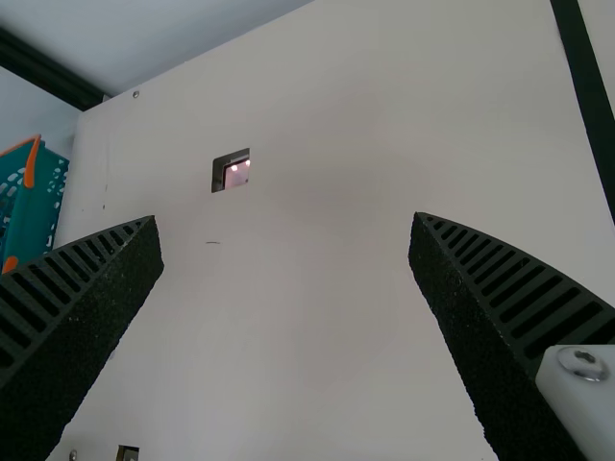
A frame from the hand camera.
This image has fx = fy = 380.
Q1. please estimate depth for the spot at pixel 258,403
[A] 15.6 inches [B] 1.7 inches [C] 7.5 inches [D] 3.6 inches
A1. [A]

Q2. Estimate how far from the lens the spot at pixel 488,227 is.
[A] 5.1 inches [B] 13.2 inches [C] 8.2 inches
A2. [B]

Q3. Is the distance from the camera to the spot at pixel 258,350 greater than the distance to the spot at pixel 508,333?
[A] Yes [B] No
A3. [A]

